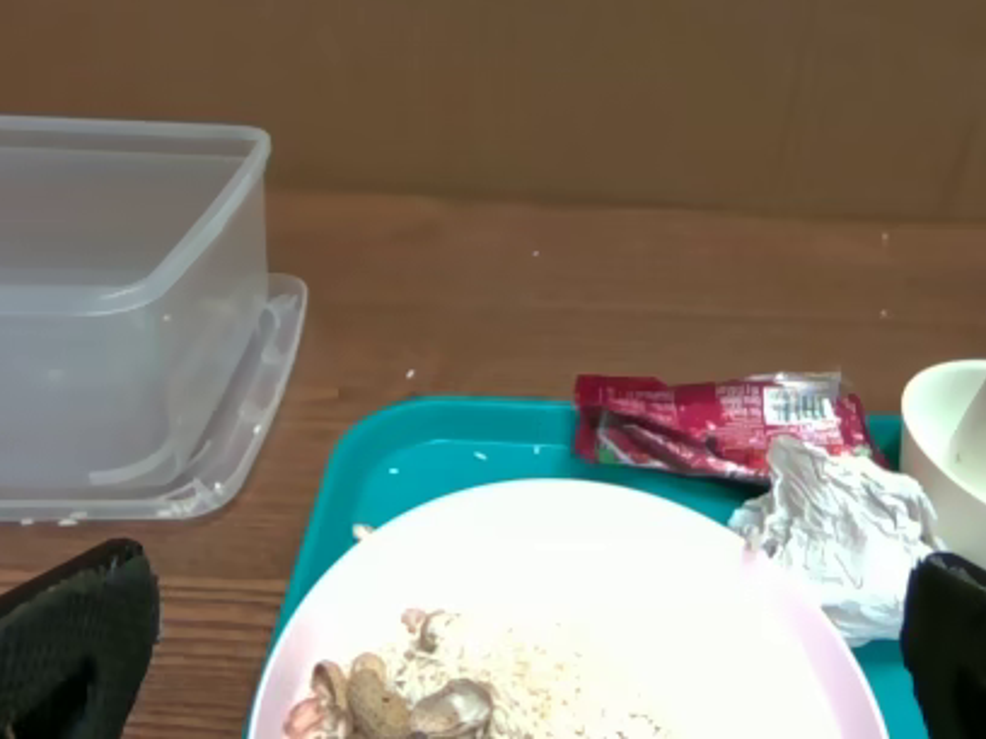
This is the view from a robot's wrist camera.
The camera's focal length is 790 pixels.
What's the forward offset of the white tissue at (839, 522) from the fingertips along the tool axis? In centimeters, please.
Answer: 14.7 centimeters.
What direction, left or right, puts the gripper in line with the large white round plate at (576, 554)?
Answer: Right.
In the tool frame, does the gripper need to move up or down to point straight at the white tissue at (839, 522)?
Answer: Down.
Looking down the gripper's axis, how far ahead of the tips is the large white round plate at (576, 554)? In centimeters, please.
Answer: 15.2 centimeters.
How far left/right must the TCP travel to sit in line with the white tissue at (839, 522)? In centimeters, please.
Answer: Right: 11.0 centimeters.
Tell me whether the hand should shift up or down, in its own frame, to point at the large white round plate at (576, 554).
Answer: Down.
